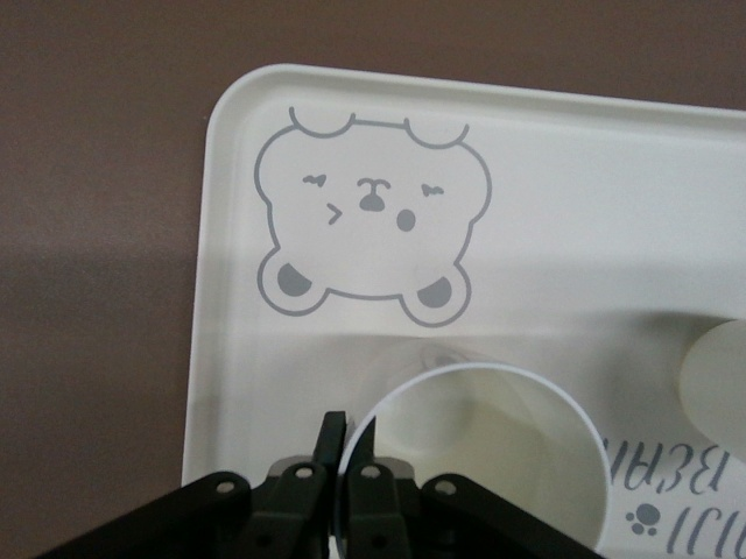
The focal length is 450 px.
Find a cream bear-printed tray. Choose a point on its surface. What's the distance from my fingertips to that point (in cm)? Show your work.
Where the fingertips would meet: pixel (348, 455), depth: about 16.4 cm
Cream bear-printed tray: pixel (555, 233), depth: about 20.1 cm
Ahead = object depth - fingertip depth = 20.1 - 16.4 = 3.7 cm
Right of the fingertips: about 9.0 cm
Down from the fingertips: about -8.5 cm
Total distance = sqrt(ahead^2 + right^2 + down^2) = sqrt(3.7^2 + 9.0^2 + (-8.5)^2) = 12.9 cm
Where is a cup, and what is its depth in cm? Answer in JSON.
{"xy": [455, 410], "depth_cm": 20.2}
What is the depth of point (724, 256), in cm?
20.3
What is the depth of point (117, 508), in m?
0.20
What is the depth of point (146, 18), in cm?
19.6
